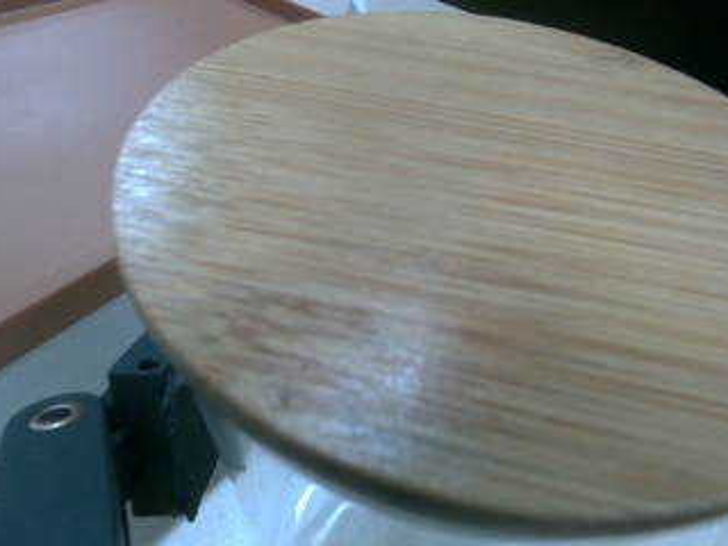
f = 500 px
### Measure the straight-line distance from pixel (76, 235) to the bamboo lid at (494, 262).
around 118 millimeters

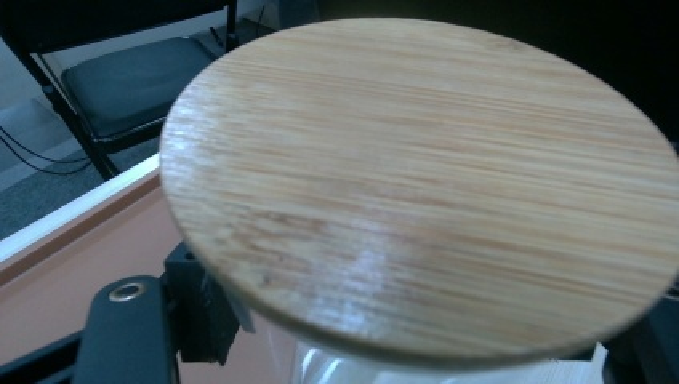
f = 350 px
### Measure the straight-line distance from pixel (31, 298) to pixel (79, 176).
around 1324 millimeters

